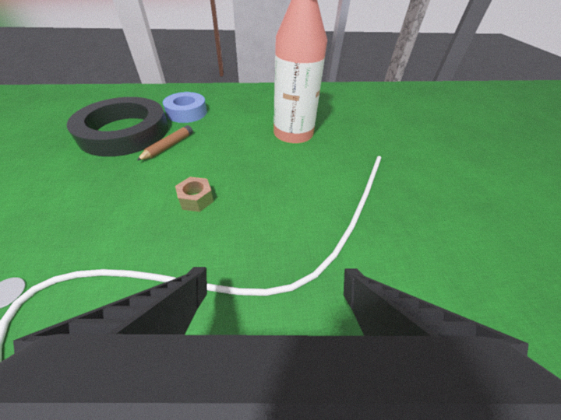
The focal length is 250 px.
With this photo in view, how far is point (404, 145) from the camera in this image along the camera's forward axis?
13.95 inches

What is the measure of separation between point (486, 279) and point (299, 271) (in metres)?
0.161

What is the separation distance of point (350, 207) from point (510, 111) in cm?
40.3

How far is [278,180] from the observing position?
11.59 inches

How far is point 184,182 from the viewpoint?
26.1 cm

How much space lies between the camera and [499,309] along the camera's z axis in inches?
7.90

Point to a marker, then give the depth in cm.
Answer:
(166,142), 32.0 cm

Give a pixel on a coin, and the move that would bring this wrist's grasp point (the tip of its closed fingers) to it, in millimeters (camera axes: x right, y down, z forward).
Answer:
(11, 291), offset (-202, 15, 27)

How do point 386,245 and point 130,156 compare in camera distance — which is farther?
point 130,156

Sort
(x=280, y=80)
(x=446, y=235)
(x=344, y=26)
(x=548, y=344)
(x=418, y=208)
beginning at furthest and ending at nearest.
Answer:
(x=344, y=26) > (x=280, y=80) > (x=418, y=208) > (x=446, y=235) > (x=548, y=344)

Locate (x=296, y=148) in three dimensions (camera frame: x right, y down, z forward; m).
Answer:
(0.021, -0.082, 0.339)

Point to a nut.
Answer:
(192, 189)

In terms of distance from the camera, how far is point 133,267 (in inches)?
8.40

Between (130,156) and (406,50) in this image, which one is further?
(406,50)

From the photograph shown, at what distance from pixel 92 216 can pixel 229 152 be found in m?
0.164

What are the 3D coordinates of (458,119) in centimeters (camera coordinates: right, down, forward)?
(29.0, -14.8, 41.3)

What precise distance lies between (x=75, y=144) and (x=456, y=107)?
1.934ft

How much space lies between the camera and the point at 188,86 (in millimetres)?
459

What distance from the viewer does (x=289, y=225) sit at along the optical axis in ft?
0.821

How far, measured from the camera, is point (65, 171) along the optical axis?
29.1 centimetres

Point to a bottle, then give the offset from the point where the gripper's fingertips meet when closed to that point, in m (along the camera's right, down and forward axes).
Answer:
(298, 71), offset (0.023, -0.201, 0.114)
